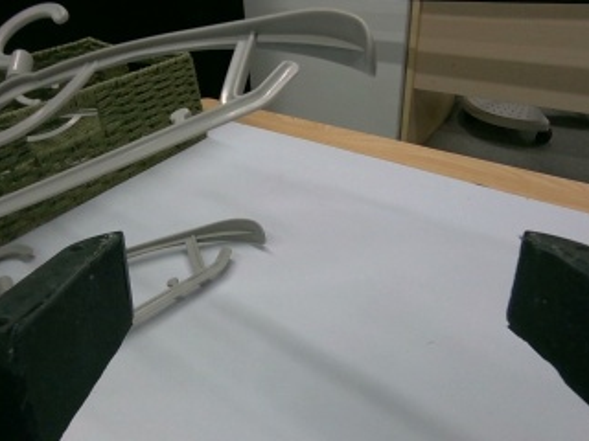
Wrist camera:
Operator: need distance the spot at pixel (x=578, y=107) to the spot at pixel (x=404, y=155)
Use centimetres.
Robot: 102.5 centimetres.
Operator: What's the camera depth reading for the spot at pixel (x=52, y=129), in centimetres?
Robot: 41.1 centimetres.
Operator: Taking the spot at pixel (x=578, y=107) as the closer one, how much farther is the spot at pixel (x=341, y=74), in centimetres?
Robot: 38.6 centimetres.
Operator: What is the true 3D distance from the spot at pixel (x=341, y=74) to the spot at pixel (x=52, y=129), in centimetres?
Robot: 135.7 centimetres.
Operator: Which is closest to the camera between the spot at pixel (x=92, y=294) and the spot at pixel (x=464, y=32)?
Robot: The spot at pixel (x=92, y=294).
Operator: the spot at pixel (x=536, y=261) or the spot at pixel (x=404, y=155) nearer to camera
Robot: The spot at pixel (x=536, y=261).
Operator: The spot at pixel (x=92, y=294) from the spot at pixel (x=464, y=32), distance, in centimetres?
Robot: 147.9 centimetres.
